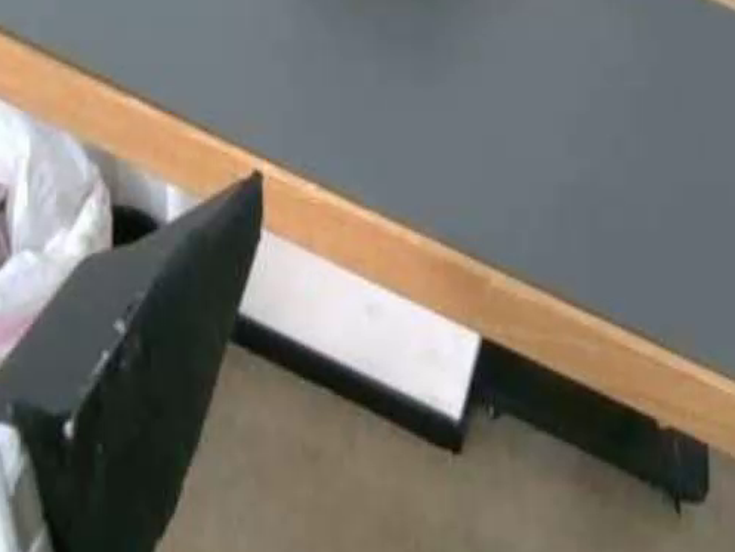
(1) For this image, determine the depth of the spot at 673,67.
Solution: Roughly 43.7 cm
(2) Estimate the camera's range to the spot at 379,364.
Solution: Roughly 127.7 cm
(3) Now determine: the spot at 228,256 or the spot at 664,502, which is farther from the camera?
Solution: The spot at 664,502
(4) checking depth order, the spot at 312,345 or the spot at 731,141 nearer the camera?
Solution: The spot at 731,141
